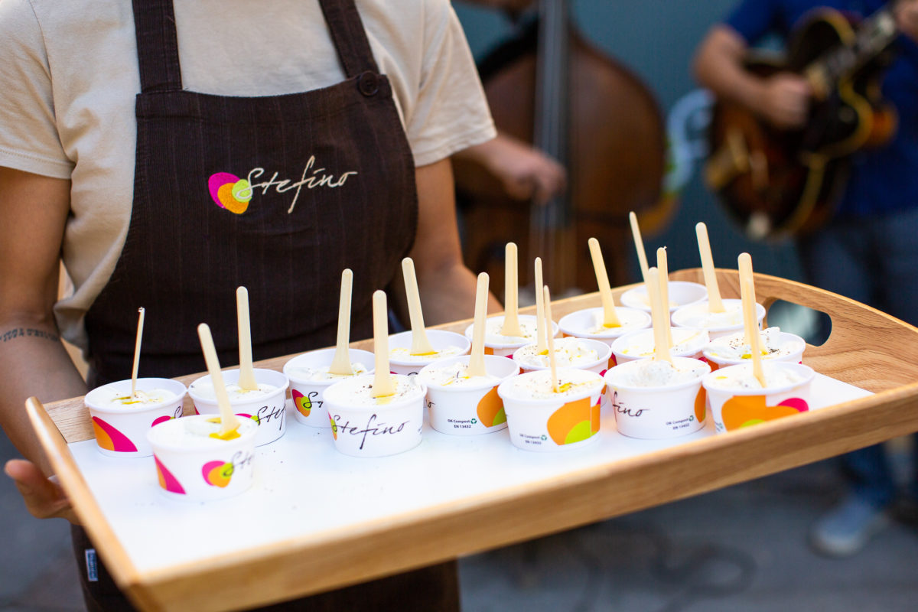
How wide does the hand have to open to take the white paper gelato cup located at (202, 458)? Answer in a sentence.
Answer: The physical width of the white paper gelato cup located at (202, 458) comes out to 6.4 cm.
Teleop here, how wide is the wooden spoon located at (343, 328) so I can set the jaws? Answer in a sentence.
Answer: A grasp on the wooden spoon located at (343, 328) requires a jaw opening of about 0.9 cm.
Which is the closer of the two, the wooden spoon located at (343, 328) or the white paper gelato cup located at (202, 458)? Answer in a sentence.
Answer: Out of the wooden spoon located at (343, 328) and the white paper gelato cup located at (202, 458), closest to the camera is the white paper gelato cup.
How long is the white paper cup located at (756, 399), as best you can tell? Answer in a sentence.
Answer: The longest side of the white paper cup located at (756, 399) is approximately 7.0 cm.
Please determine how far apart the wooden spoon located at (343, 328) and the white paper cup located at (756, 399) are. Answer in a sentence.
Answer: From the wooden spoon located at (343, 328) to the white paper cup located at (756, 399) it is 31.2 cm.
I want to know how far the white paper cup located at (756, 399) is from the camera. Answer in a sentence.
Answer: The camera's distance to the white paper cup located at (756, 399) comes out to 87.1 cm.
